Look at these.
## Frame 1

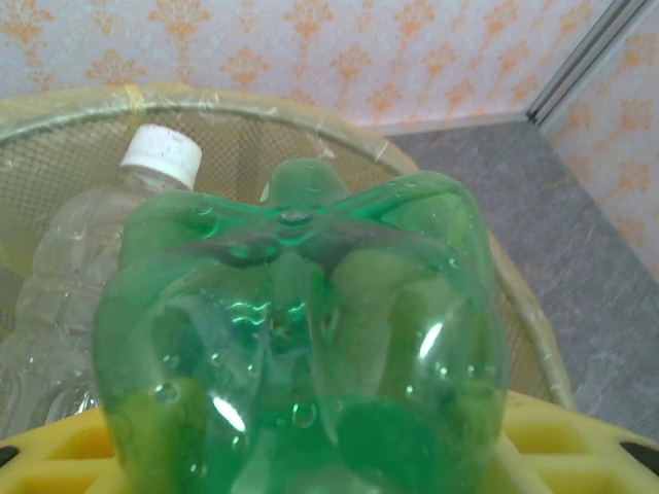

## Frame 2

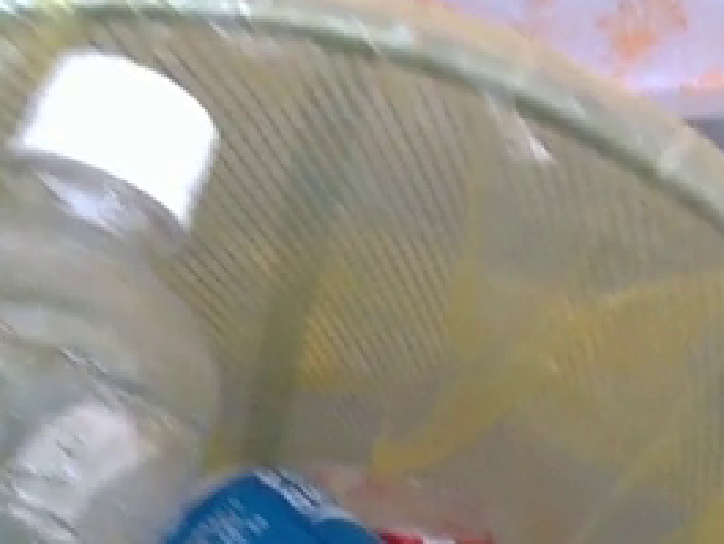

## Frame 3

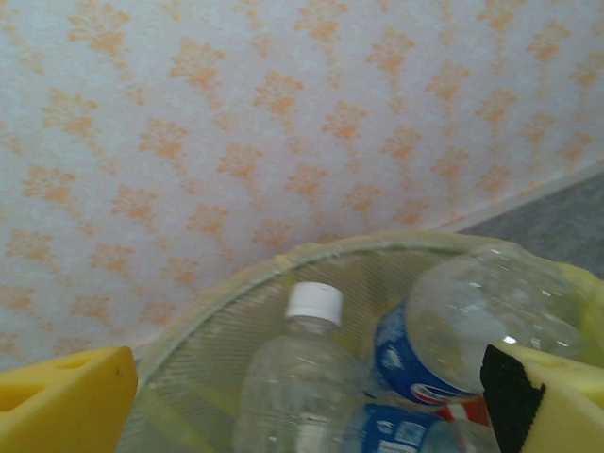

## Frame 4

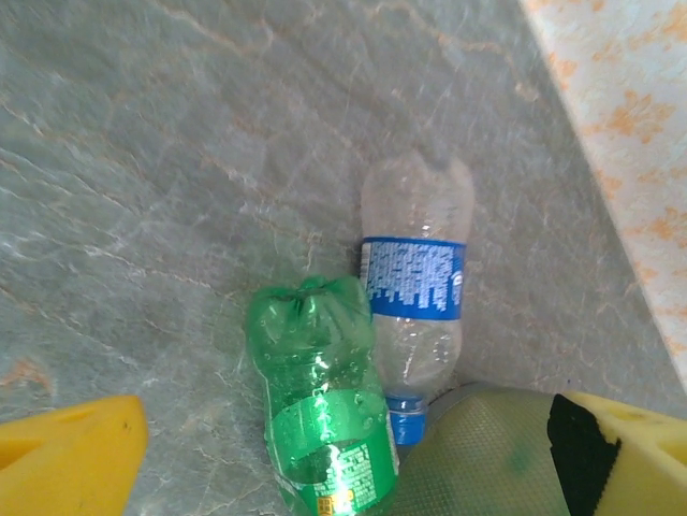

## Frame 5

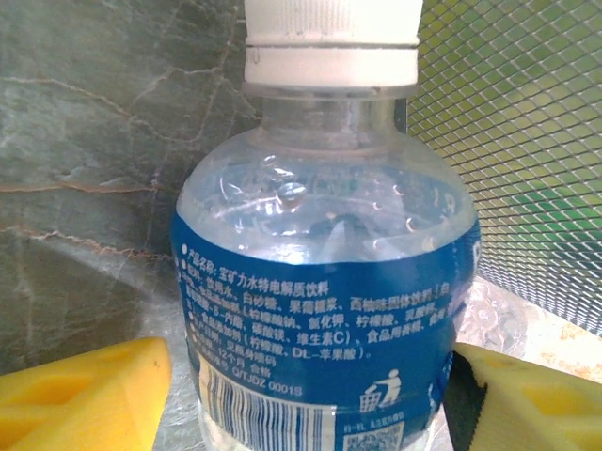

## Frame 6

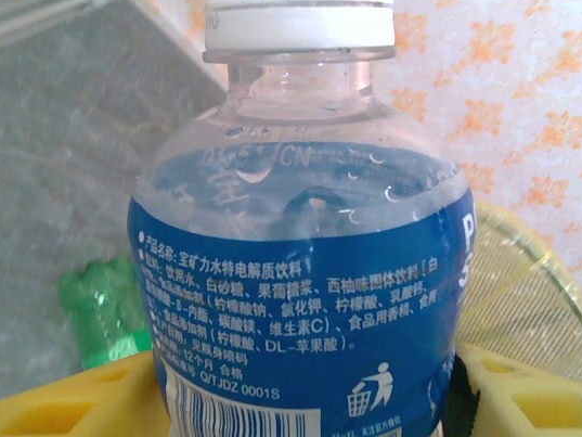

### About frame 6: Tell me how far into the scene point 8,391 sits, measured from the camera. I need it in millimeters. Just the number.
329

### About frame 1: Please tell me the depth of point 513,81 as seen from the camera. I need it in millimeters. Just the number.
684

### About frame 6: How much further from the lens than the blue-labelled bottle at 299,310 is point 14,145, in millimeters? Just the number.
348

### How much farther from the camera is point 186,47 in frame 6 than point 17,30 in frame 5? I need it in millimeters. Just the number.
548

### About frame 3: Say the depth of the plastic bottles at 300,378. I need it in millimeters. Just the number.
176

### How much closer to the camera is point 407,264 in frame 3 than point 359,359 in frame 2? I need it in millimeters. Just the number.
54

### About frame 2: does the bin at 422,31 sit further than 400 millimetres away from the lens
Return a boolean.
False

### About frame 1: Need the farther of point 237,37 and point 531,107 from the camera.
point 531,107

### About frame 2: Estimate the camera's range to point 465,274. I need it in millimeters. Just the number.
229

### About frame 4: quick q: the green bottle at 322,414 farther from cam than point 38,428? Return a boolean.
True

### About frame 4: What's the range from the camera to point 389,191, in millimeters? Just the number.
225

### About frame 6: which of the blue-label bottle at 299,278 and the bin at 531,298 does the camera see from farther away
bin

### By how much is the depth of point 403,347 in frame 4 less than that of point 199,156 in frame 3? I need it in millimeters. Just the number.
235

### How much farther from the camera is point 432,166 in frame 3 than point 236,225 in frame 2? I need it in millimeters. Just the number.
314

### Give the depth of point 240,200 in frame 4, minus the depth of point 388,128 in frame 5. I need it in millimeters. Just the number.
145

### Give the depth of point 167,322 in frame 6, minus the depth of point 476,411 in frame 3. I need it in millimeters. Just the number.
-162

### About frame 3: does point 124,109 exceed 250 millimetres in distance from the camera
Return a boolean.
True

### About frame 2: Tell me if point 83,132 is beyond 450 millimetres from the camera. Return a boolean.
False

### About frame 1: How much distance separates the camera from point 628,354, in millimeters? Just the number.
508

